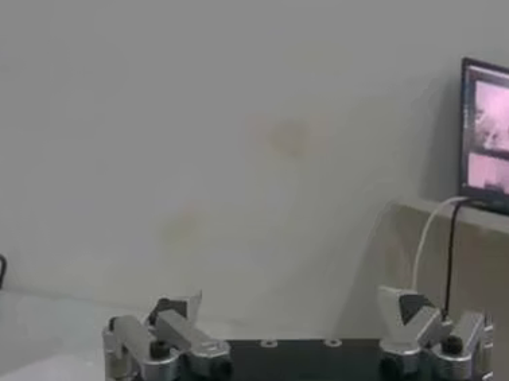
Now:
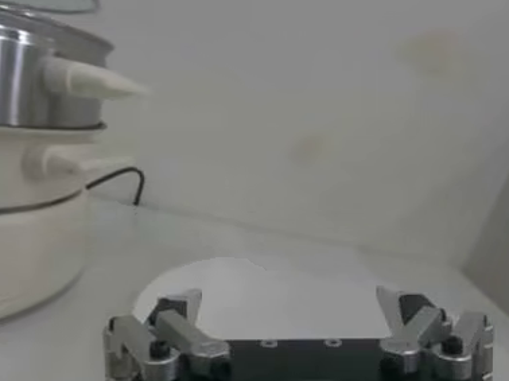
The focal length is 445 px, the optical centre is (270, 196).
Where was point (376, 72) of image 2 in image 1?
[241, 155]
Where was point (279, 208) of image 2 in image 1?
[151, 285]
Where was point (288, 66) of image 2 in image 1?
[157, 149]
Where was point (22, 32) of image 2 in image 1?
out of view
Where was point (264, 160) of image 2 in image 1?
[135, 240]
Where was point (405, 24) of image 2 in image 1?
[266, 112]
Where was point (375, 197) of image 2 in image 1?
[244, 271]
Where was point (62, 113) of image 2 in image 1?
out of view
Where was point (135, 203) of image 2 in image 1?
out of view
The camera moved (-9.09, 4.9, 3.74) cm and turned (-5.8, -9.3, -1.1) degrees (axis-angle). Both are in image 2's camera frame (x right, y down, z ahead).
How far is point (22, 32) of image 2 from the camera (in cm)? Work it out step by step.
In image 1: out of view, so can't triangulate
Depth by eye ≈ 28.4 cm
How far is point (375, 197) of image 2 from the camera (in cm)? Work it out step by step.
In image 1: (244, 271)
Lens distortion: small
Without the rotation = (244, 271) rotated by (5.8, 9.3, 1.1) degrees = (315, 226)
Shift in x = 315 - 375 = -60 px
Pixels from centre = 315 - 270 = 45 px
Depth = (focal length × move right - pixels from centre × move ahead) / shift = (445 × (-9.09) - 45 × 3.74) / (-60) = (-4045.05 - 168.3) / (-60) = -4213.35 / (-60) = 70.2 cm
